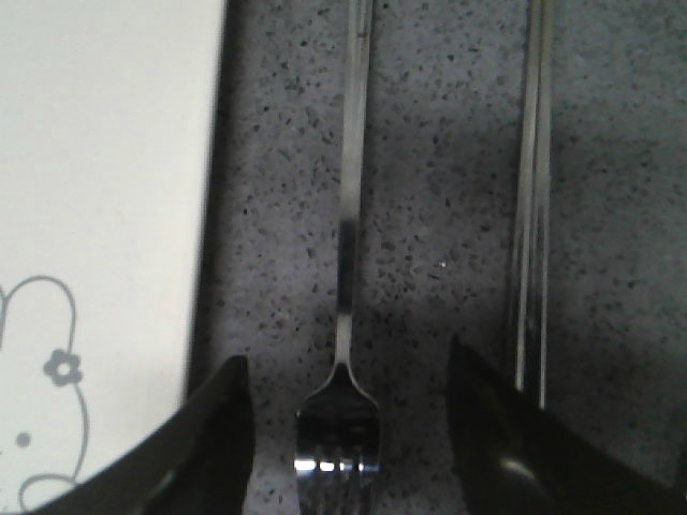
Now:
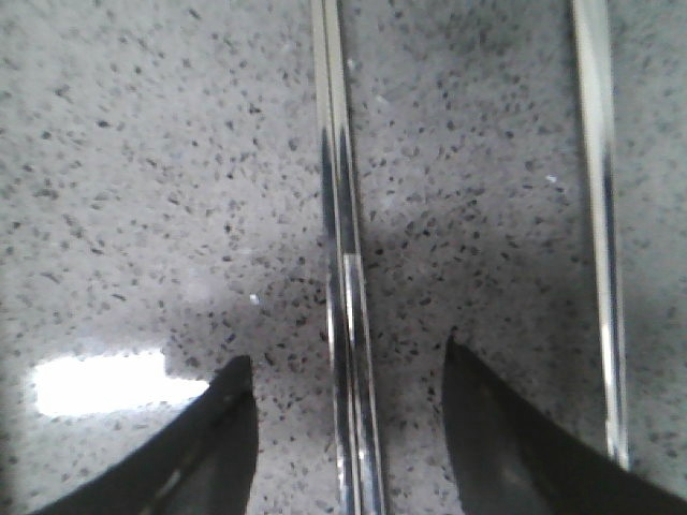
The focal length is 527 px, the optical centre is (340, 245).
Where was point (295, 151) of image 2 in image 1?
[504, 86]
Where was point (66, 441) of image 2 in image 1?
[270, 291]
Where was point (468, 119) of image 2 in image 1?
[652, 84]
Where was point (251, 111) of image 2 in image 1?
[473, 49]
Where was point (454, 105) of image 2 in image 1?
[642, 71]
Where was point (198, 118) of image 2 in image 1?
[429, 48]
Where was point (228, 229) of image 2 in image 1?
[438, 139]
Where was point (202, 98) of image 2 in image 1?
[435, 33]
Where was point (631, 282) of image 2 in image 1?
out of view
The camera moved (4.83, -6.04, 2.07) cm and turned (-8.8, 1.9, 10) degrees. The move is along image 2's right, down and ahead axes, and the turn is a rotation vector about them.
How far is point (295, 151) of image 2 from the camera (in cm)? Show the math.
In image 1: (504, 86)
Lens distortion: small
Without the rotation = (504, 86) rotated by (8.8, -1.9, -10) degrees = (456, -32)
Disparity in y = -32 − 151 = -183 px
Pixels from centre = -32 − 245 = -277 px
Depth = (focal length × move down − pixels from centre × move ahead) / disparity = (527 × (-6.04) − (-277) × 2.07) / (-183) = (-3183.08 − (-573.39)) / (-183) = -2609.69 / (-183) = 14.3 cm
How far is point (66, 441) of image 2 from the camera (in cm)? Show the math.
In image 1: (270, 291)
Lens distortion: small
Without the rotation = (270, 291) rotated by (8.8, -1.9, -10) degrees = (254, 223)
Disparity in y = 223 − 441 = -218 px
Pixels from centre = 223 − 245 = -22 px
Depth = (focal length × move down − pixels from centre × move ahead) / disparity = (527 × (-6.04) − (-22) × 2.07) / (-218) = (-3183.08 − (-45.54)) / (-218) = -3137.54 / (-218) = 14.4 cm
